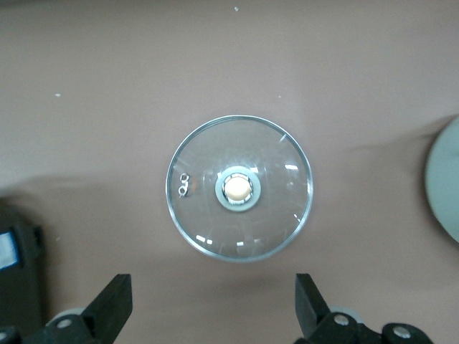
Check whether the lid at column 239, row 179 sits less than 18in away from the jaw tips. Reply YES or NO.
YES
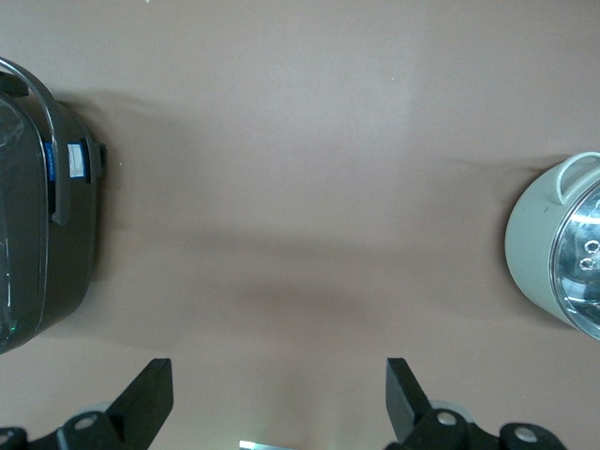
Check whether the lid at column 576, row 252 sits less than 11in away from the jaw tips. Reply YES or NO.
NO
